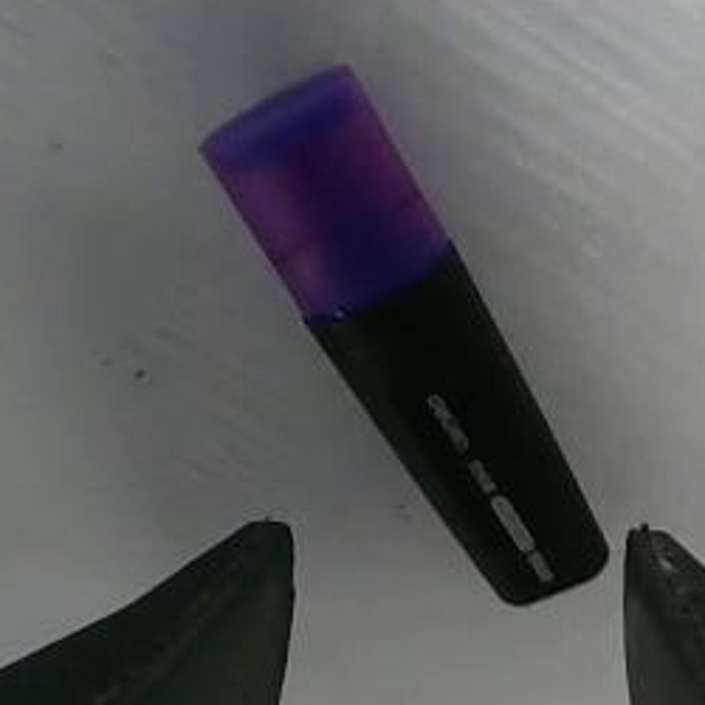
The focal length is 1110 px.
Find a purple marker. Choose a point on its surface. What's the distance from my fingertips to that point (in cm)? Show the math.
Where the fingertips would meet: pixel (452, 550), depth ≈ 14.9 cm
Purple marker: pixel (308, 167), depth ≈ 16.2 cm
Ahead = object depth - fingertip depth = 16.2 - 14.9 = 1.3 cm
Right of the fingertips ≈ -2.1 cm
Down from the fingertips ≈ -5.4 cm
Distance = √(ahead² + right² + down²) = √(1.3² + (-2.1)² + (-5.4)²) = 5.9 cm
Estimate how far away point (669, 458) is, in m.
0.21
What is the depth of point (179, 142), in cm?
17.4
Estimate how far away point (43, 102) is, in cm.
17.0
